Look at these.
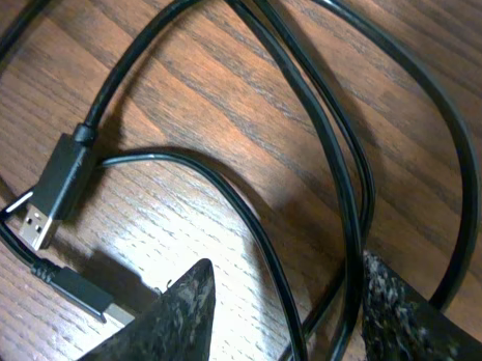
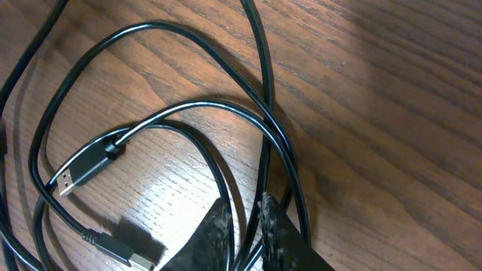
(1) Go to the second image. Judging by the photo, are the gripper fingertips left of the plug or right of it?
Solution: right
